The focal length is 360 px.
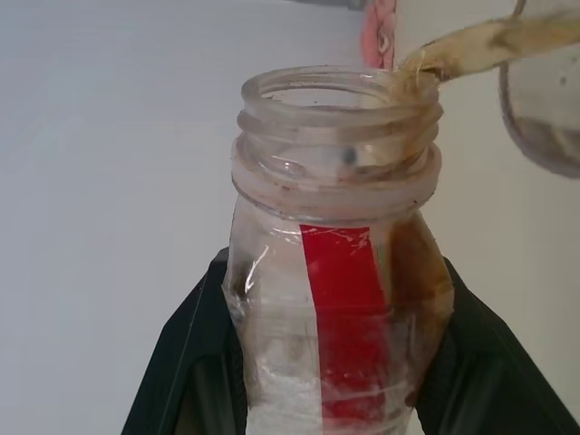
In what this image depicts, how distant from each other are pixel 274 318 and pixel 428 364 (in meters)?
0.031

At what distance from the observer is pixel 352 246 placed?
62 millimetres

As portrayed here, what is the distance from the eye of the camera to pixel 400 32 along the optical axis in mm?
594

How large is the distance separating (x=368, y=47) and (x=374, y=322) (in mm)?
670

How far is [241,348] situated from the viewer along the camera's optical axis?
0.066 meters

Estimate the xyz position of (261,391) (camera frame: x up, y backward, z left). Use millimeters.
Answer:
(-33, -69, 6)

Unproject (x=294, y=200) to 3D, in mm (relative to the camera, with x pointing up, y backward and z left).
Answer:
(3, -63, -1)

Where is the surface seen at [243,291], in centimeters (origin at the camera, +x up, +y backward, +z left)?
(-1.3, -6.6, 0.9)

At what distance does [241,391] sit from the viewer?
69mm

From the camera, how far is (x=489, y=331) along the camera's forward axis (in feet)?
0.210

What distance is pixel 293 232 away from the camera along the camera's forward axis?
0.209 ft

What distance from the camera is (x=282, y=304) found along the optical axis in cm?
6.3

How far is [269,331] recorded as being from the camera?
0.208 feet

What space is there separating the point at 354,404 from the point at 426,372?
1.5 cm

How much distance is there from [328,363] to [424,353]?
18 millimetres

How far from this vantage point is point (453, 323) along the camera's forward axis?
6.4 cm

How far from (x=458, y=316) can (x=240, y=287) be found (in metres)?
0.040
